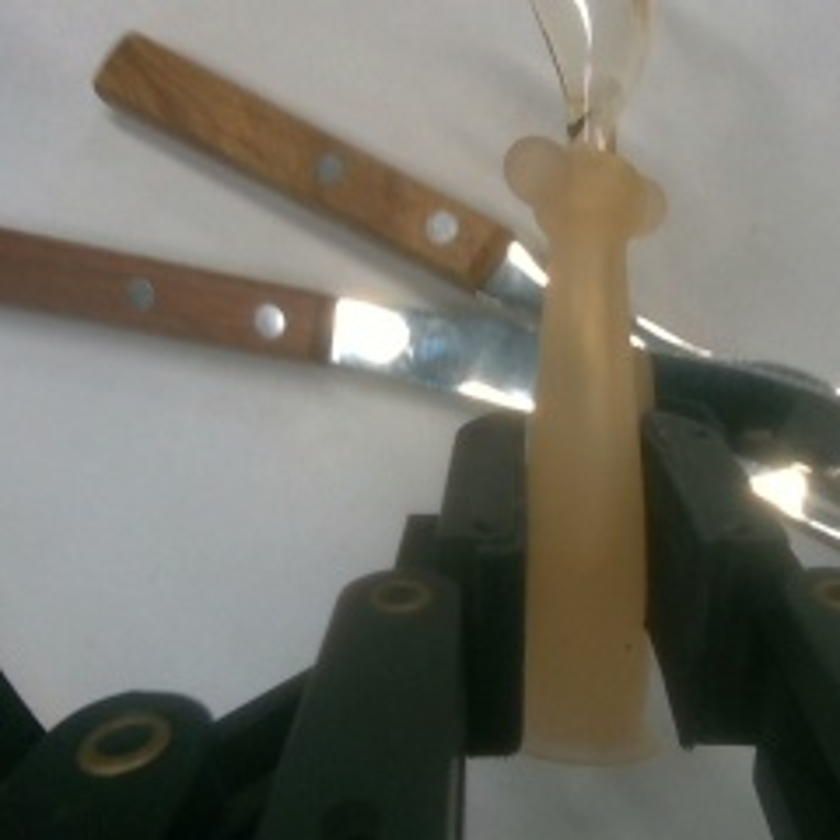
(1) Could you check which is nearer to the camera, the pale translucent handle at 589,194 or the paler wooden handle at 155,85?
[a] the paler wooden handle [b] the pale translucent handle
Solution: [b]
